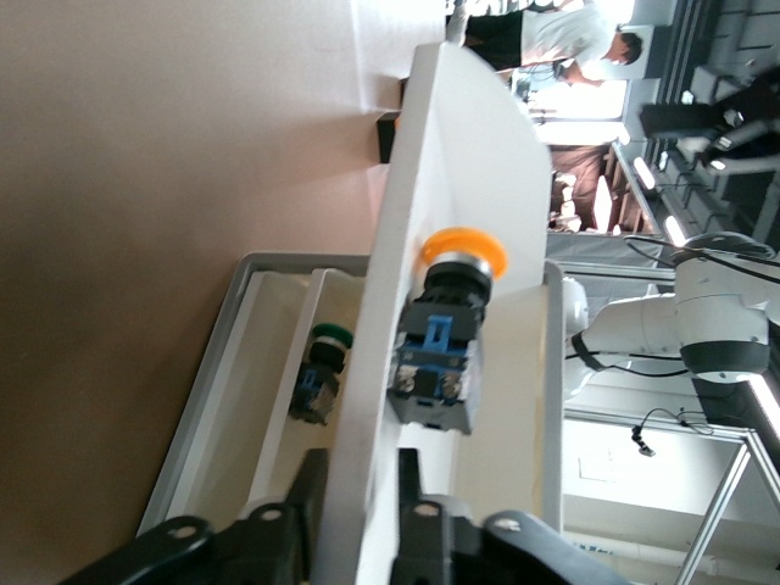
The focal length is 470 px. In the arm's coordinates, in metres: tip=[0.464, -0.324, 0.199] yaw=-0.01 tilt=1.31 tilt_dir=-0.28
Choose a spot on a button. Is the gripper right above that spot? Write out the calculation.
Button: at (441, 340)
Where the gripper would land: left of the image
Offset right in the image ≈ 0.030 m
Offset up in the image ≈ 0.040 m
Image right, in the arm's axes = (cos(yaw), sin(yaw)) = (cos(-0.01), sin(-0.01)) = (1.000, -0.010)
Image up, in the arm's axes = (-sin(yaw), cos(yaw)) = (0.010, 1.000)
Move = offset right * image right + offset up * image up = 0.030 * (1.000, -0.010) + 0.040 * (0.010, 1.000) = (0.030, 0.040) m
Goal = tip + move = (0.464, -0.324) + (0.030, 0.040) = (0.494, -0.284) m
Length of the move = sqrt(0.030^2 + 0.040^2) = 0.050 m
Lined up (within 0.02 m)? 0.050 >= 0.02, so no
